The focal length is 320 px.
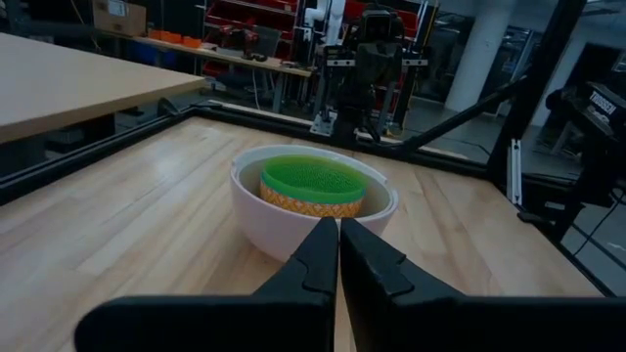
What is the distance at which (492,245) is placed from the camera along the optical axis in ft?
1.570

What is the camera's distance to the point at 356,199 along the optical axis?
345 millimetres

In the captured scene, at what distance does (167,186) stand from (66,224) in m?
0.133

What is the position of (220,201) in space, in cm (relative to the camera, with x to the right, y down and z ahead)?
(-13.2, 3.2, 43.9)

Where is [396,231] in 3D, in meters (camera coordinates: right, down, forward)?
(0.117, 0.076, 0.456)

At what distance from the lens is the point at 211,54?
288.7cm

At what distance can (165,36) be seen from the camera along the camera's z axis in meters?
3.092

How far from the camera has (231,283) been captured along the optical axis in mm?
308

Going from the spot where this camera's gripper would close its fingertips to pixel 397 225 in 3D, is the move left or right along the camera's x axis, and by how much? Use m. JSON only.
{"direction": "right", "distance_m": 0.113}

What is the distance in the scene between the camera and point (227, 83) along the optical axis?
356.0cm

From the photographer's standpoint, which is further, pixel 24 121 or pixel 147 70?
pixel 147 70

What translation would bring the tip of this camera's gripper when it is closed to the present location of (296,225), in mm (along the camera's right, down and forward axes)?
(-26, 22, 168)

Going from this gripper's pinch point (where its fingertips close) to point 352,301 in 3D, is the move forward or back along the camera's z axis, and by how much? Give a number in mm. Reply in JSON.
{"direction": "back", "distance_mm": 19}

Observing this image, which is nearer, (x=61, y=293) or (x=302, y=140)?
(x=61, y=293)

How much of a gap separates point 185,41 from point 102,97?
9.368 ft

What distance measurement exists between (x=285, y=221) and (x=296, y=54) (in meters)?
3.530

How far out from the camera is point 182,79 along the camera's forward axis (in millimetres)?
943

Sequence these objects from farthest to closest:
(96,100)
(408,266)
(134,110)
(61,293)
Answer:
(134,110), (96,100), (61,293), (408,266)

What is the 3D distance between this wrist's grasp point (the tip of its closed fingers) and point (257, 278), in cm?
23.7

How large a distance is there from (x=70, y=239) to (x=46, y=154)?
0.313 metres

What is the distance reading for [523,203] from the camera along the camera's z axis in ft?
2.184

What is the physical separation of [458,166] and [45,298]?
76.9 centimetres

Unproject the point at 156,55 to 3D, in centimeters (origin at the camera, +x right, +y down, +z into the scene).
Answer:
(-165.2, -128.7, 327.4)

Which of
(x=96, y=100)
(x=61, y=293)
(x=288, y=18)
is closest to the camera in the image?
(x=61, y=293)

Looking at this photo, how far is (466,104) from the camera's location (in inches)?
180.10

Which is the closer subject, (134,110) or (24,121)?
(24,121)

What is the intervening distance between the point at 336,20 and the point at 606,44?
395.4 centimetres
